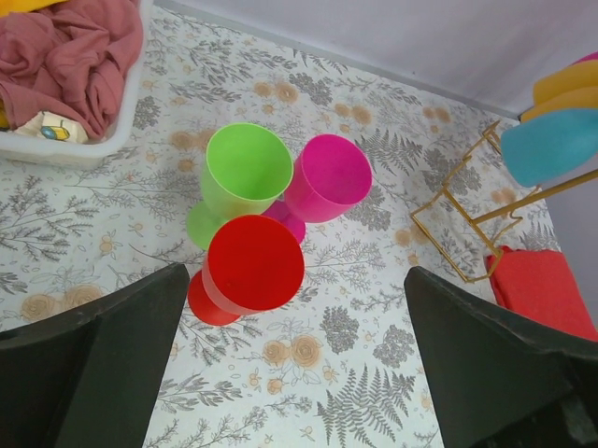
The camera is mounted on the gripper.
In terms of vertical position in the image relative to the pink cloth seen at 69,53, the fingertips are further down.
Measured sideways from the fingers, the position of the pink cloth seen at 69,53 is 8.9 inches to the left.
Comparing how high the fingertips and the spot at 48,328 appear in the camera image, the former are higher.
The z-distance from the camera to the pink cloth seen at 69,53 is 14.1 inches.
